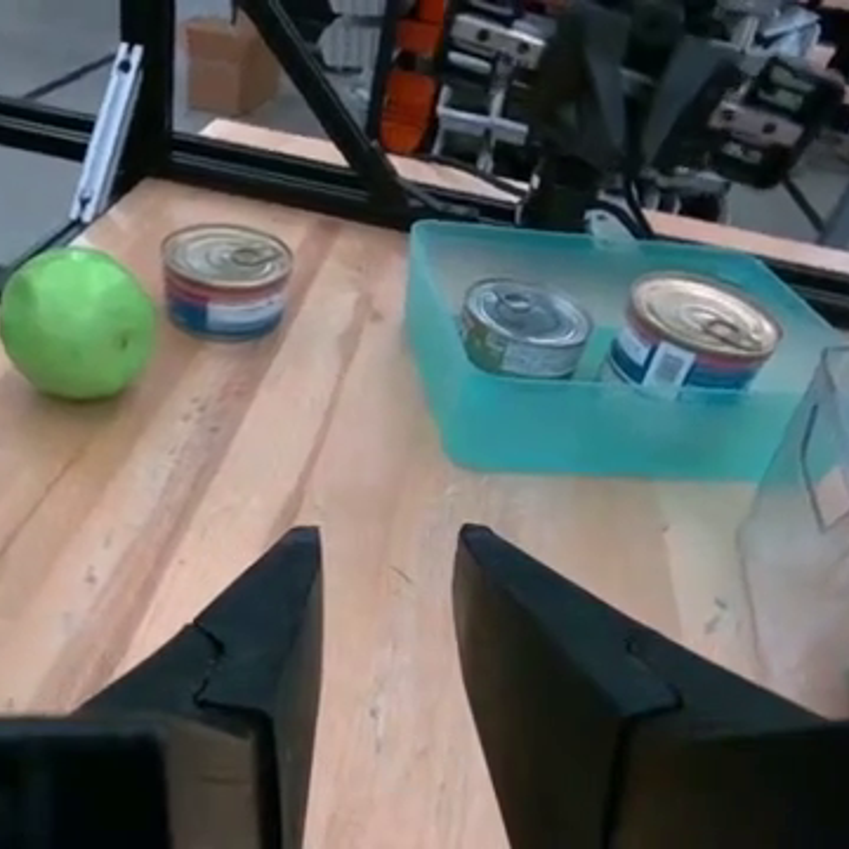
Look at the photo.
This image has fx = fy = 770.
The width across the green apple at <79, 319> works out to 8.0 cm.
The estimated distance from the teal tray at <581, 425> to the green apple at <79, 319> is 27.0 cm.
